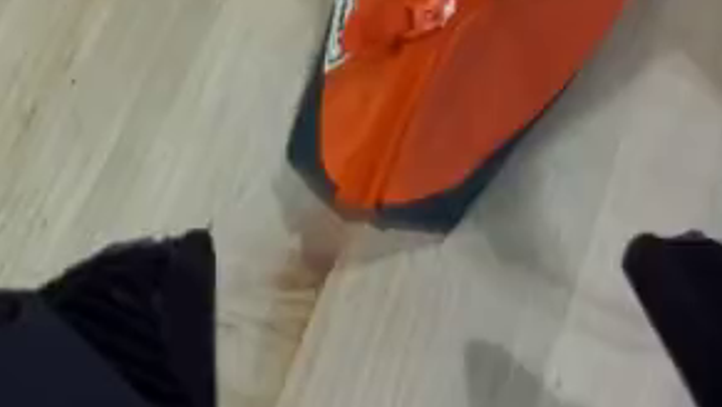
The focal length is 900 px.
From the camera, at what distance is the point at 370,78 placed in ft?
1.064

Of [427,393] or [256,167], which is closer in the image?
[427,393]

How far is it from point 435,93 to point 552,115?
105 mm

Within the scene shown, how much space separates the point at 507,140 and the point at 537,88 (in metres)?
0.022

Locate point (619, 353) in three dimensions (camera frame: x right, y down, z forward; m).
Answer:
(0.097, 0.058, 0.370)

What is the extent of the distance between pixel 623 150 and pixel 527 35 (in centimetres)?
9.1

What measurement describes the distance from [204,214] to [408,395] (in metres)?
0.108

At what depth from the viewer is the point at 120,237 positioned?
362mm

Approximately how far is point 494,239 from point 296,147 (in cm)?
8.9

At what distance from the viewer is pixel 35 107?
37.7 cm

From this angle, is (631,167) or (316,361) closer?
(316,361)

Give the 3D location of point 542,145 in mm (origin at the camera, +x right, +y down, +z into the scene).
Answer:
(75, -25, 397)

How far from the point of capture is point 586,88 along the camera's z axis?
40.9 centimetres

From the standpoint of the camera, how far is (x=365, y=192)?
13.44 inches

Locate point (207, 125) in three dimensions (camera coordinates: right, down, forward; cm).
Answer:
(-6.6, -3.4, 38.3)

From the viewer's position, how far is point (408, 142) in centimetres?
32.2

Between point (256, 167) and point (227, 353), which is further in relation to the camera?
point (256, 167)

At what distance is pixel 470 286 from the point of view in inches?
14.64

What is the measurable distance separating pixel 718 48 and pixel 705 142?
0.154 ft

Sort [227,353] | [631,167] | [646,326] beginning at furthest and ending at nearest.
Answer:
[631,167]
[646,326]
[227,353]

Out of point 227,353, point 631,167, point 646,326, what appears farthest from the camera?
point 631,167

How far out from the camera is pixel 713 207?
39.6 centimetres

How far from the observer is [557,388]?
362 millimetres
